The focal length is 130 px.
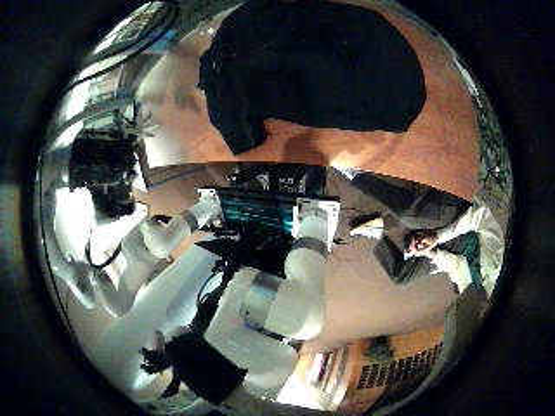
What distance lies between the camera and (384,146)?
0.210 m

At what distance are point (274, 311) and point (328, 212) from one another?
11.98 inches

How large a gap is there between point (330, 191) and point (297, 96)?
0.923m

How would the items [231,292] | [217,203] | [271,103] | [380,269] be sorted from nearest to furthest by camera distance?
[231,292], [271,103], [217,203], [380,269]

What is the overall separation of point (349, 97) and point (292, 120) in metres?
0.136

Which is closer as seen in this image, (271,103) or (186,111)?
(271,103)

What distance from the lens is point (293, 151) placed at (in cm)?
29.9

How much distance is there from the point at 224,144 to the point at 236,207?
0.252 m

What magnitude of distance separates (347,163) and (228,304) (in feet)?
1.167

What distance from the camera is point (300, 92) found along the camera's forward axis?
227 mm

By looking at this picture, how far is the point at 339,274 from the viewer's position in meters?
1.413

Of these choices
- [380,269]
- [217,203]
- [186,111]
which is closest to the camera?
[186,111]

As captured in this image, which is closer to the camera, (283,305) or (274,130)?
(283,305)

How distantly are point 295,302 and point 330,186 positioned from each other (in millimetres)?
1008

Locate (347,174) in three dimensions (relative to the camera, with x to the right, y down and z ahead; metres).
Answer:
(0.507, -0.206, 0.800)

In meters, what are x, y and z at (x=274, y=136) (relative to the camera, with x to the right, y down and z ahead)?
(0.005, -0.168, 0.298)

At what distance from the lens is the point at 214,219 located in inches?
22.45

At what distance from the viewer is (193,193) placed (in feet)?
5.784

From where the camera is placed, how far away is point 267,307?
0.167m

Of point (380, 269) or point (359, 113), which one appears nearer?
point (359, 113)

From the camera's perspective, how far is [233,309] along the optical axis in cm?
16.1

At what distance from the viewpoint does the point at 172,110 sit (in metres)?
0.374

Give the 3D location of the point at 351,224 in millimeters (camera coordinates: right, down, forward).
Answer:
(723, 184, 1091)
